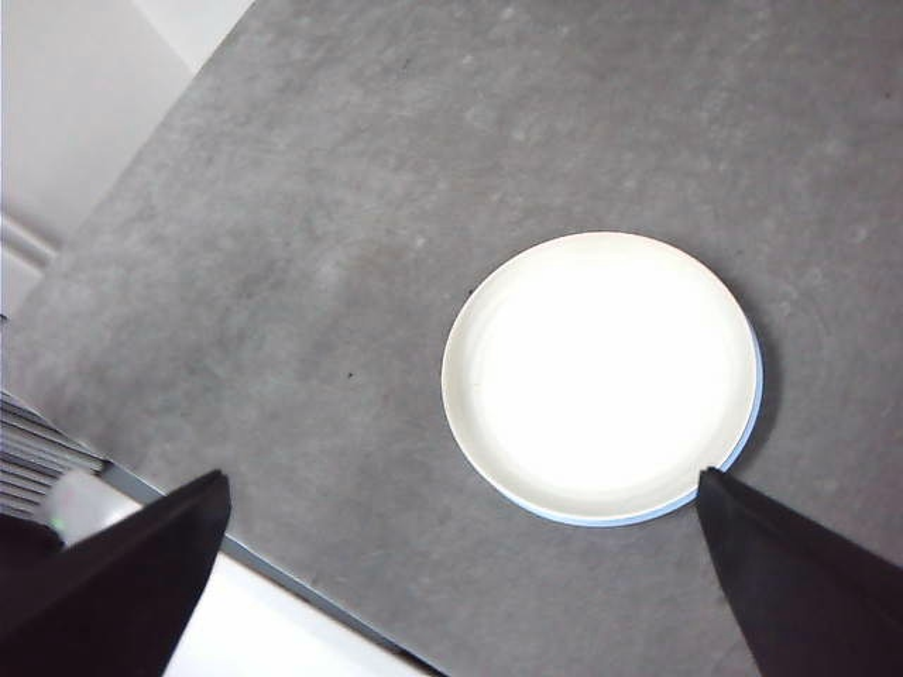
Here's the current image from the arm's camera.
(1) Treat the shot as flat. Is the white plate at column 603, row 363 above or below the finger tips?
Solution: above
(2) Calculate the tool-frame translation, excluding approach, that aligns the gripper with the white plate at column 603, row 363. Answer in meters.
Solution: right: 0.097 m; down: 0.105 m
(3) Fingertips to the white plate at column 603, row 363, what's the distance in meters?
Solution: 0.334 m
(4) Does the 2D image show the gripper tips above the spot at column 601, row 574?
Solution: yes
